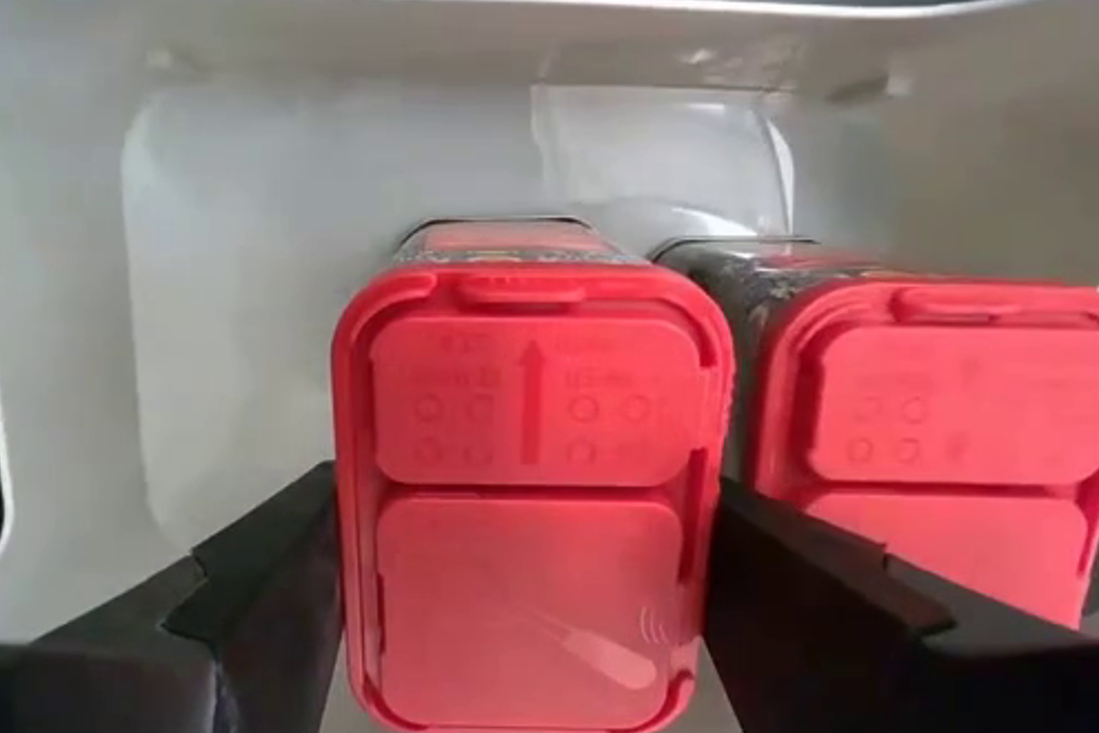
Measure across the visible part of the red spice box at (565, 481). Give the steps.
Actual size ≈ 4.6 cm
Edge pixels: (337, 475), (715, 485)
Apparent size = √((715 - 337)² + (485 - 475)²) = 378 px
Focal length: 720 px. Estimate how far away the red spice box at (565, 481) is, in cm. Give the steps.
Distance from the camera = focal length · actual size / apparent size = 720 · 4.6 / 378 = 8.8 cm
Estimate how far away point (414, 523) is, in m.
0.09
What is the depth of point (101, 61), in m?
0.14
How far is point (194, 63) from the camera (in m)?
0.15
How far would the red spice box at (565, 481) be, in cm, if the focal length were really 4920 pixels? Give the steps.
Distance from the camera = focal length · actual size / apparent size = 4920 · 4.6 / 378 = 59.9 cm
